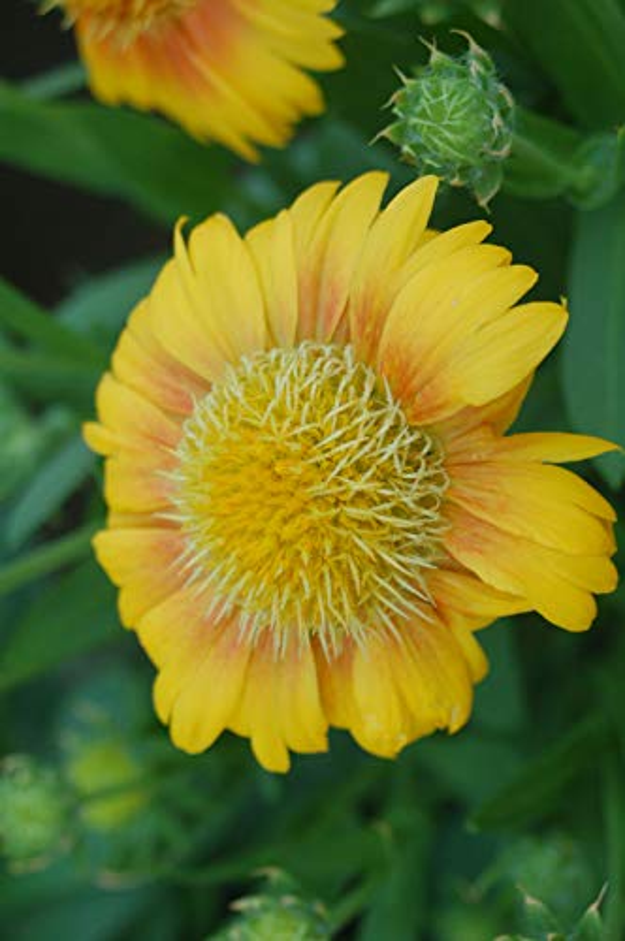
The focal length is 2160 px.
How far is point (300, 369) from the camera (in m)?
0.27
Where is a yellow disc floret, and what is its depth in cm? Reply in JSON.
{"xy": [309, 497], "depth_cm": 26.9}
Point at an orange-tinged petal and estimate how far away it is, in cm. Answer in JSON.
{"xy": [388, 260], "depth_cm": 25.7}
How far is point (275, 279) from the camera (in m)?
0.27
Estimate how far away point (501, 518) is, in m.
0.25
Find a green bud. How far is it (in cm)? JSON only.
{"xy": [456, 121], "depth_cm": 25.5}
